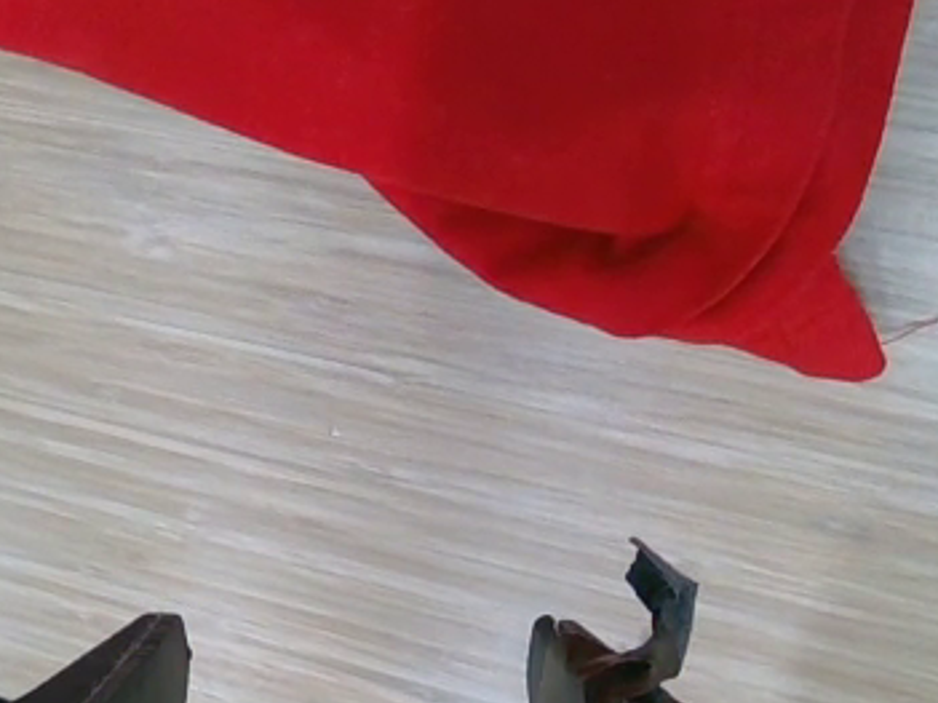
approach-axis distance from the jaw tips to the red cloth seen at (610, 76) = 89 millimeters
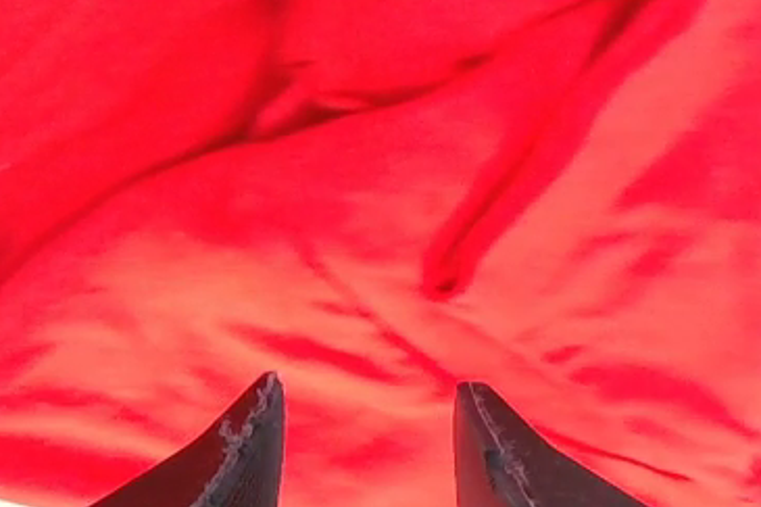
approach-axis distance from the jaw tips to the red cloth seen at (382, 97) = 55 millimeters
